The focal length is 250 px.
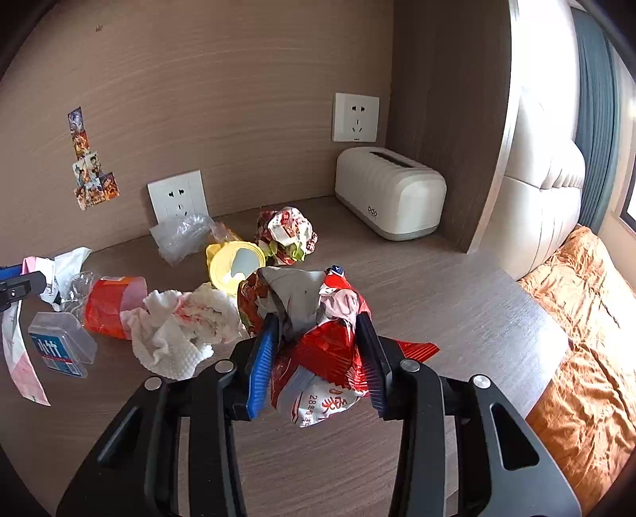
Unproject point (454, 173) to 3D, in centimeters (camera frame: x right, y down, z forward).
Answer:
(19.3, -12.4, 28.9)

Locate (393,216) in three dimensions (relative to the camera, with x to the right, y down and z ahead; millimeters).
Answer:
(95, -56, 292)

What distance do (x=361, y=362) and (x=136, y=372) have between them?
0.196m

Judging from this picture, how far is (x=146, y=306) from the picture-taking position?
19.5cm

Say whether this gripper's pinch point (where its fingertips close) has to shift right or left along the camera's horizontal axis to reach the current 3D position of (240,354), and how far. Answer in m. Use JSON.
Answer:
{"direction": "left", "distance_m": 0.031}

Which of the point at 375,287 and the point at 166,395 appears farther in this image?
the point at 375,287

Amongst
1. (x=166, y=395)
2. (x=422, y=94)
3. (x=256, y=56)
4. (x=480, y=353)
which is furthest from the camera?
(x=422, y=94)

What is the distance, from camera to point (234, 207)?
0.373 meters

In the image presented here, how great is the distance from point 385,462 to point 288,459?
65mm

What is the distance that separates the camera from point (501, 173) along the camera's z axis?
0.235 meters

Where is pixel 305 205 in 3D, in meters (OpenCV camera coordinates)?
(-0.020, -0.092, 0.398)

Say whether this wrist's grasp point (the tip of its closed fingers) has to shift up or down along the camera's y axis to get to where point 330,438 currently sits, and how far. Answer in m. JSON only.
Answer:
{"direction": "down", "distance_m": 0.085}

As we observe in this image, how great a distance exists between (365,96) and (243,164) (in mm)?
229

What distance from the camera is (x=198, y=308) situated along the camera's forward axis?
16.6cm

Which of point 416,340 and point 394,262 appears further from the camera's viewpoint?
point 394,262

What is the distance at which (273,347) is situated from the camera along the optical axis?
0.336 feet

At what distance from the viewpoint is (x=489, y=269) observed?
278mm

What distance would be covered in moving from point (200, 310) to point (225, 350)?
46 mm

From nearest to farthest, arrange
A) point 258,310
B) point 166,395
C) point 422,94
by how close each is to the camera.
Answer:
point 166,395, point 258,310, point 422,94

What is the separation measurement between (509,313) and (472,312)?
0.194 feet

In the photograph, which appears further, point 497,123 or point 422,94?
point 422,94

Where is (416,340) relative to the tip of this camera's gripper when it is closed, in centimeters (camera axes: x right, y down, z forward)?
(8.9, 3.5, 7.1)

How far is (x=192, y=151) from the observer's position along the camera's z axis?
29.2 centimetres

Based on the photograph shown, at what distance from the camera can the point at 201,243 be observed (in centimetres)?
28.7

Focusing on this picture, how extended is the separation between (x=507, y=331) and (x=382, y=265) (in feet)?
0.558

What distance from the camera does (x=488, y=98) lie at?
19.2cm

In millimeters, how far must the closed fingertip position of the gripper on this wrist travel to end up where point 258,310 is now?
35
